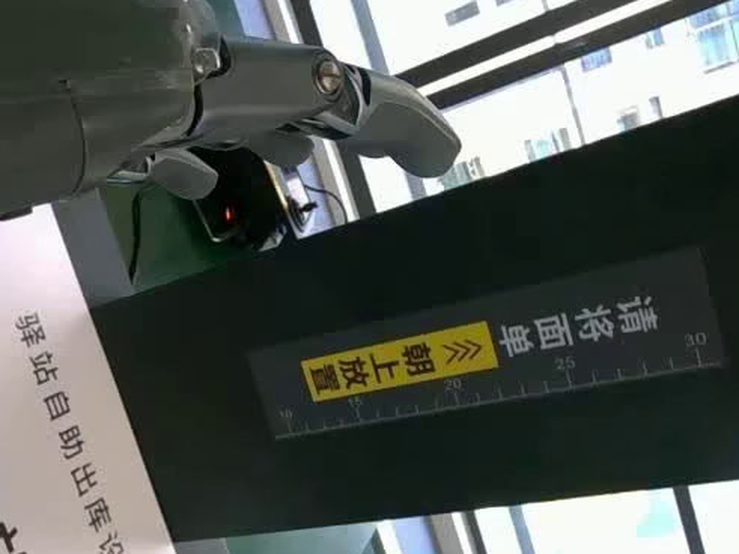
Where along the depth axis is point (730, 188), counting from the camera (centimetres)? 26.4 cm.
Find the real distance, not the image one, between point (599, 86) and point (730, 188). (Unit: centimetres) 326.6 cm.
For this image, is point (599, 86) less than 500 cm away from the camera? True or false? True.
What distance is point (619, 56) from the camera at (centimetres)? 322.5 cm.
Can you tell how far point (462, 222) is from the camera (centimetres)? 29.6 cm.
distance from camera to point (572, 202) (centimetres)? 28.2 cm.
